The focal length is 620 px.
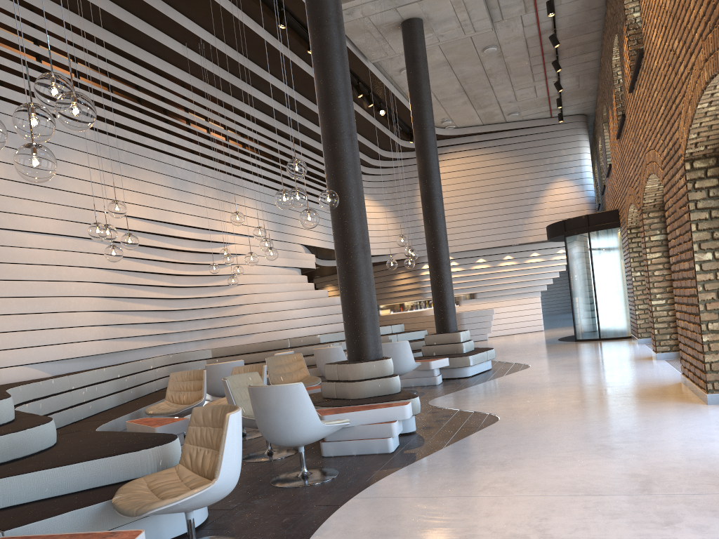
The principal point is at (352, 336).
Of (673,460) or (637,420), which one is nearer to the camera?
(673,460)

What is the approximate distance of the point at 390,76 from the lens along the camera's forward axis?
43.2 ft

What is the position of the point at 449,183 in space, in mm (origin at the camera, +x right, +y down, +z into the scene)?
(2842, -4496, 18191)

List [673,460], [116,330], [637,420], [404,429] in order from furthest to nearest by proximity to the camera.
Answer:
[116,330] > [404,429] > [637,420] > [673,460]

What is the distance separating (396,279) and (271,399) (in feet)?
51.5

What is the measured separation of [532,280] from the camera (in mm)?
19743

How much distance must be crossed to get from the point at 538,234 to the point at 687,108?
1311 cm

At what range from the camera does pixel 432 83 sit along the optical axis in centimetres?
1384

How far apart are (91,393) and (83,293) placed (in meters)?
1.21

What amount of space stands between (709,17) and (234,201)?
8217mm

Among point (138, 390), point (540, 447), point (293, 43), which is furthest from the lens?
point (293, 43)

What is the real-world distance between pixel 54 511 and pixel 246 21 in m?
8.45

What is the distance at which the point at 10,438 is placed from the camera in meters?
3.70

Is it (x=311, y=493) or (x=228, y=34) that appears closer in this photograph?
(x=311, y=493)

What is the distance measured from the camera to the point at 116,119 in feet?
27.3

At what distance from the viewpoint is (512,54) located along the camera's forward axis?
12.7 m

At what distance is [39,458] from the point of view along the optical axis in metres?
3.71

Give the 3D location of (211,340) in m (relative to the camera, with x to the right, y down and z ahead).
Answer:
(-2.49, 0.08, 10.96)

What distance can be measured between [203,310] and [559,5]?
8.17 meters

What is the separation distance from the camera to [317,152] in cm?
1505

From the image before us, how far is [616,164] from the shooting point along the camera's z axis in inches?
496

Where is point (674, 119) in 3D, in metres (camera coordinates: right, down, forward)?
(3.01, -2.03, 5.78)

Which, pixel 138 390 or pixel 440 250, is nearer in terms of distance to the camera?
pixel 138 390
